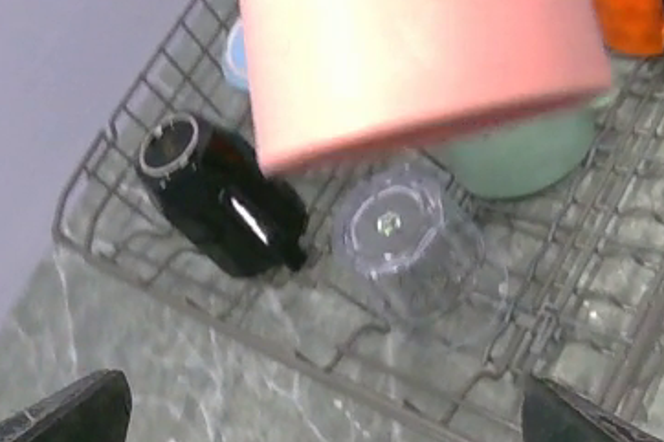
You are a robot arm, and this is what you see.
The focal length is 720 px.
Q: If a vertical crop line were drawn between the pink tumbler and the mint-green cup, which side, right or left, should you keep to retain the mint-green cup?
A: Right
Q: In a horizontally flipped copy of this photo, is the black mug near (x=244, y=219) to the right or left of the pink tumbler?
A: Right
Q: If the arm must approach the mint-green cup from the side without crossing over the black mug in the image, should it come from the right or left?
A: Right
Q: Of the pink tumbler and the black mug, is the black mug the one that isn't nearer the camera?
A: Yes
